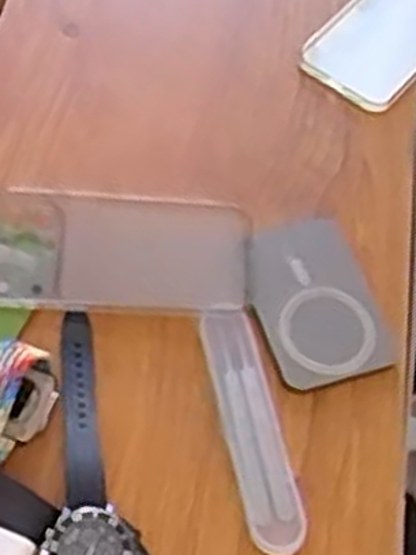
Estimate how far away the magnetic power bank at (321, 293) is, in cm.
59.8
